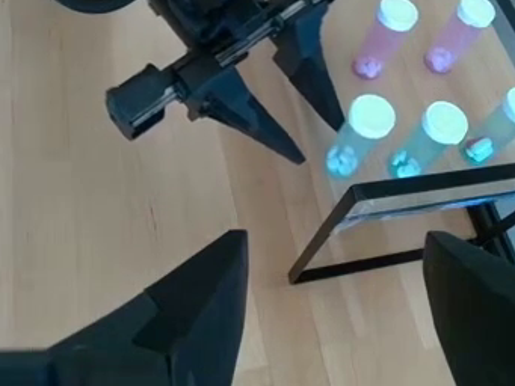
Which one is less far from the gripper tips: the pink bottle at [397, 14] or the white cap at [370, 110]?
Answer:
My pick is the white cap.
